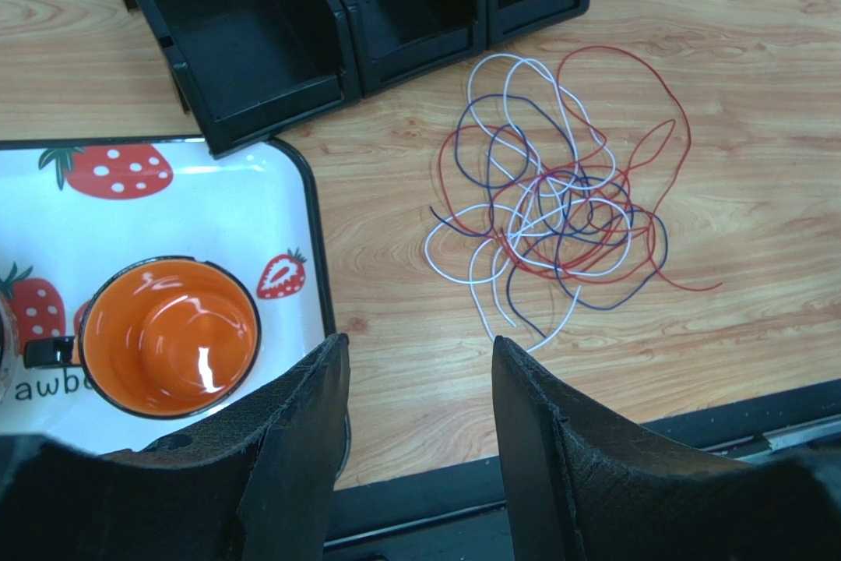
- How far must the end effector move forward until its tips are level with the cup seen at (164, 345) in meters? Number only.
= 0.099
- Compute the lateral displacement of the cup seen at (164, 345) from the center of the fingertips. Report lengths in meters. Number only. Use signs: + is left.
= +0.170
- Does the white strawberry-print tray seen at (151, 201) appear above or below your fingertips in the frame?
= above
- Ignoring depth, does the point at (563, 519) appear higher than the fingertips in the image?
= no
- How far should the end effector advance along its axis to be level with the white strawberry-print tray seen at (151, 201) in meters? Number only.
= 0.192
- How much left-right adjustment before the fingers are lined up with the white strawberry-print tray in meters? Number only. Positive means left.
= +0.194
